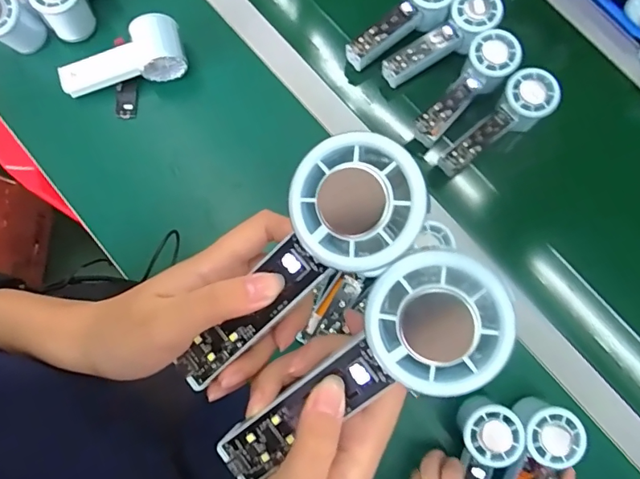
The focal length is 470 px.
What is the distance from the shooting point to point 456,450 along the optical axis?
0.496m

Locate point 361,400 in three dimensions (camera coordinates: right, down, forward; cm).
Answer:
(1.9, 7.4, 21.4)

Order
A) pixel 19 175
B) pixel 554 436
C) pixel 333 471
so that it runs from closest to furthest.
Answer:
pixel 333 471 → pixel 554 436 → pixel 19 175

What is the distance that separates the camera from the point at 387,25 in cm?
55.9

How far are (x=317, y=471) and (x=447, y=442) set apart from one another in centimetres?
36.2

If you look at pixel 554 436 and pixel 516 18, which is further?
pixel 516 18

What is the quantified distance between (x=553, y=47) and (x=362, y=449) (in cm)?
68.5

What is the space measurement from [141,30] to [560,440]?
25.07 inches

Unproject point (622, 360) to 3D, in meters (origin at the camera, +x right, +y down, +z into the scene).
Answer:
(0.473, 0.189, 0.732)

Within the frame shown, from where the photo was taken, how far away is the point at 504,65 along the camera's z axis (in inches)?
21.31

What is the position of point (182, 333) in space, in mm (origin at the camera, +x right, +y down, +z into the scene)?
(-63, 43, 214)

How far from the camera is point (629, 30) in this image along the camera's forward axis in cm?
59.6

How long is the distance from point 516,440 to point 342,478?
0.319 metres

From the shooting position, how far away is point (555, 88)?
53.0cm

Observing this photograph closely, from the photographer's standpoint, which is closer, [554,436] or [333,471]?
[333,471]

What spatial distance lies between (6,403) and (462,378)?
20.4 centimetres

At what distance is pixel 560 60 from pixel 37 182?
856mm

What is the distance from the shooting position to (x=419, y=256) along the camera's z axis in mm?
190

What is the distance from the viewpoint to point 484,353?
0.611 ft

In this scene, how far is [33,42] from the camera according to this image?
587 millimetres

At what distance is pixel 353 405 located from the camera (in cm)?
21.5

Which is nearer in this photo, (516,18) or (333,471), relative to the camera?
(333,471)

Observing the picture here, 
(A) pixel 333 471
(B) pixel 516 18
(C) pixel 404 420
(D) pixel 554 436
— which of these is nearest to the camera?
(A) pixel 333 471
